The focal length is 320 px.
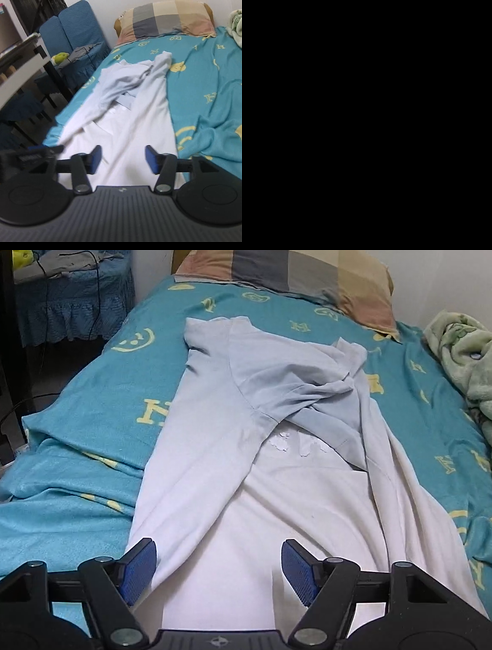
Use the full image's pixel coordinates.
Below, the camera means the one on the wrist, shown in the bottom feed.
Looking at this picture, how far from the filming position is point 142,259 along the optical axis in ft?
3.509

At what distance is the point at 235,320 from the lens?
50.0cm

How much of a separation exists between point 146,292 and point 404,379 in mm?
1063

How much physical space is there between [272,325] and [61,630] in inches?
25.43

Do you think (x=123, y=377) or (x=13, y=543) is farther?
(x=123, y=377)

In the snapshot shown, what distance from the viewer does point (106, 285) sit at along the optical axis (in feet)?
2.518

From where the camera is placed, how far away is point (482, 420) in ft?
1.773

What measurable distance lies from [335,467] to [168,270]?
1167mm

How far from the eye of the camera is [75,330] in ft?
2.738

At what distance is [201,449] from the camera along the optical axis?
0.846 ft

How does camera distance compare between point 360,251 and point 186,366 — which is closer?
point 186,366

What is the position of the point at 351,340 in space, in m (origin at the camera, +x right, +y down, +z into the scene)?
(0.251, -0.258, 0.684)

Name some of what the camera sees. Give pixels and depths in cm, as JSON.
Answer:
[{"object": "bed", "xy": [81, 411], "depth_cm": 31.6}, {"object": "checked pillow", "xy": [293, 256], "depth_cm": 86.2}, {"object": "white long-sleeved garment", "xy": [259, 495], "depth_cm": 23.9}]

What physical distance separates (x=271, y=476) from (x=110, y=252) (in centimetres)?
120.6

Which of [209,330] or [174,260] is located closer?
[209,330]

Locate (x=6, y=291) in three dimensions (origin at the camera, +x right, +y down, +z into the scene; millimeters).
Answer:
(-508, -362, 470)

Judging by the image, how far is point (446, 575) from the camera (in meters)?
0.226

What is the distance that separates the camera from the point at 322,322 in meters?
0.724
